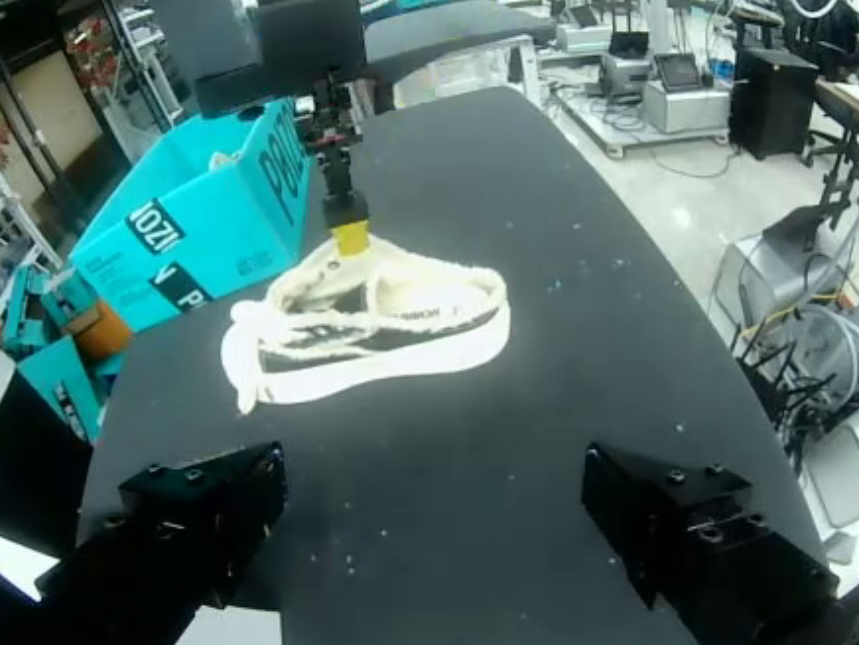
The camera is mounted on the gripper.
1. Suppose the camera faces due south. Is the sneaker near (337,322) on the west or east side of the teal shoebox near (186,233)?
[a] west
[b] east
[a] west
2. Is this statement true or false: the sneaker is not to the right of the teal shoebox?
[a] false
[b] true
[a] false
